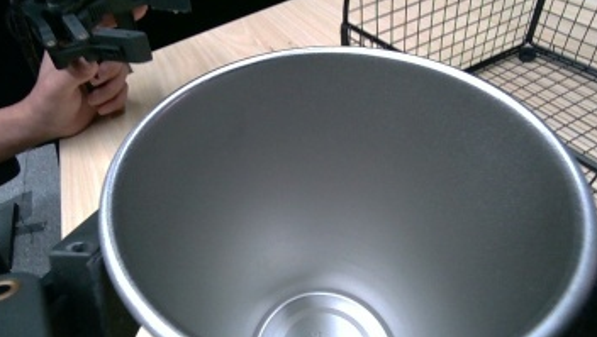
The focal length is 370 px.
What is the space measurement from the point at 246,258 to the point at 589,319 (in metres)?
0.076

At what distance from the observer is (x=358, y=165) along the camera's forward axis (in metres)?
0.103

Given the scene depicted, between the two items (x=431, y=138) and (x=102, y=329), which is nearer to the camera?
(x=102, y=329)

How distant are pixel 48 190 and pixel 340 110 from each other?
5.148 feet

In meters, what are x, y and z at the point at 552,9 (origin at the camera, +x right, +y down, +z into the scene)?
(0.276, -0.174, 0.411)

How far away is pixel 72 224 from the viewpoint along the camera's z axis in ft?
0.982

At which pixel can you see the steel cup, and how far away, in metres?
(348, 210), 0.112 metres

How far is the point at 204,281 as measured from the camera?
0.092 meters

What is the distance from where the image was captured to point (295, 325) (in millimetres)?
116

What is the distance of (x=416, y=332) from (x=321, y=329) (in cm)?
2.9

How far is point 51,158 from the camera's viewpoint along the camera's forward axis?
58.14 inches

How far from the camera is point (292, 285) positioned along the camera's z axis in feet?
0.400

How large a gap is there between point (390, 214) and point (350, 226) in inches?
0.57

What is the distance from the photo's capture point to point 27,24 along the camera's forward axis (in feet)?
0.968

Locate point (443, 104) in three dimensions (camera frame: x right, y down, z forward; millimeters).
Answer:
(33, -15, 87)

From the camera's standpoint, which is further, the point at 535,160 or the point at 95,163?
the point at 95,163

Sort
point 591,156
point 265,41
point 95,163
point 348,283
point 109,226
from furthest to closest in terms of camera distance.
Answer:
point 265,41, point 95,163, point 591,156, point 348,283, point 109,226

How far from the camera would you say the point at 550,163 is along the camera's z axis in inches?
2.69
